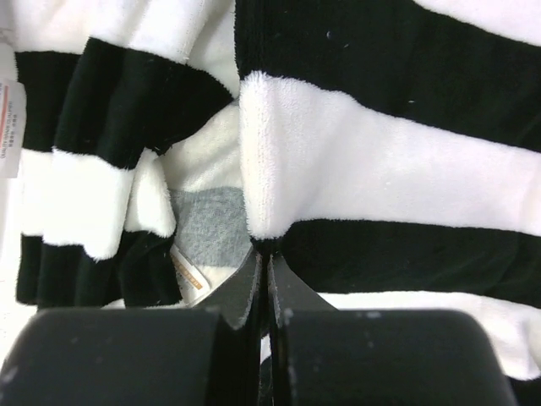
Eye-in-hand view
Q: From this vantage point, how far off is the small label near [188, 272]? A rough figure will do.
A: I'd say 24 centimeters.
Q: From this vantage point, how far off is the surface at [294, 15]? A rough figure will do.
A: I'd say 15 centimeters.
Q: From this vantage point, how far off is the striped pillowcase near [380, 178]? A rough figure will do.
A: I'd say 19 centimeters.
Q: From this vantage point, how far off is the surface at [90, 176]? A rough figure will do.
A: I'd say 18 centimeters.
